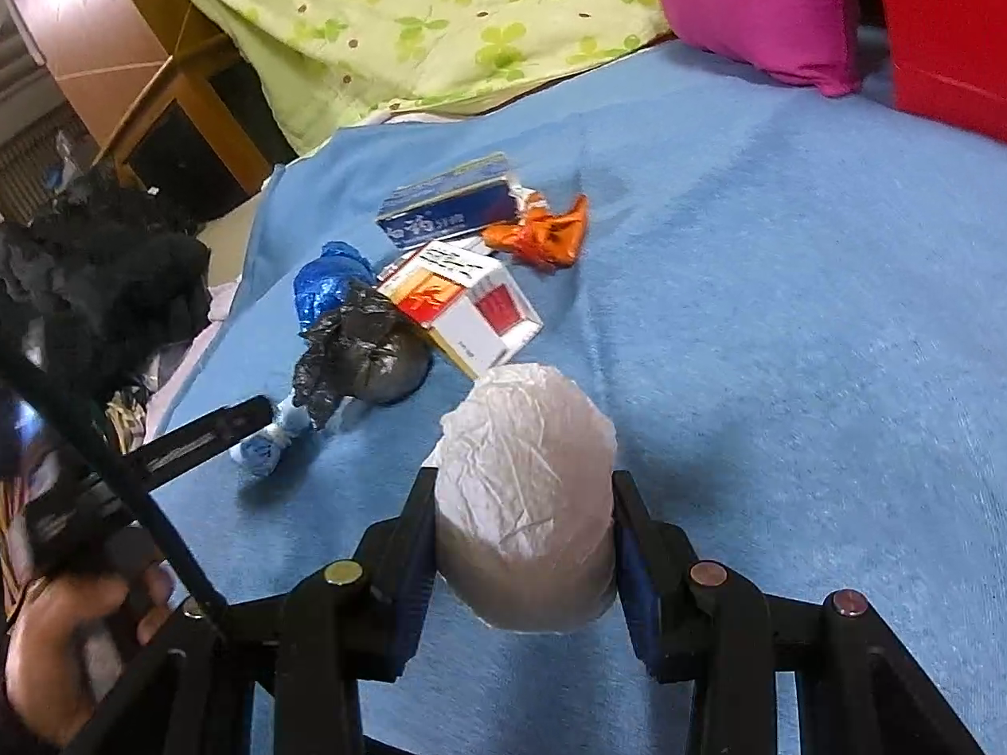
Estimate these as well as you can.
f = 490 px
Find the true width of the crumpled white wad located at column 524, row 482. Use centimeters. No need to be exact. ~4 centimeters
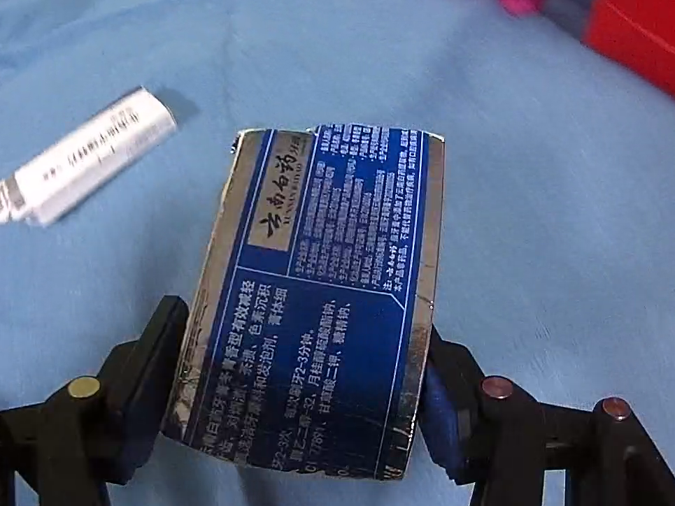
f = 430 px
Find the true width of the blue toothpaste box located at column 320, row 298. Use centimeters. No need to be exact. ~5 centimeters
